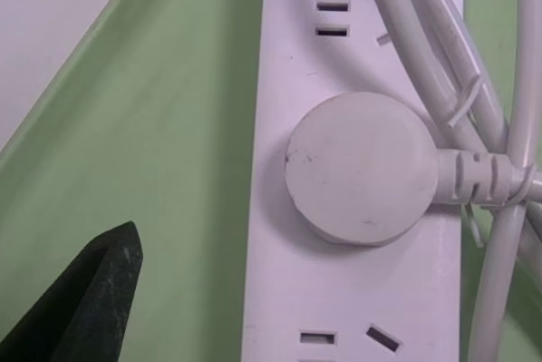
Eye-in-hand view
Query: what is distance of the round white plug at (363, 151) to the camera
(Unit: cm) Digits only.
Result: 12
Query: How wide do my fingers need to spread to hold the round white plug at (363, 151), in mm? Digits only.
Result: 31
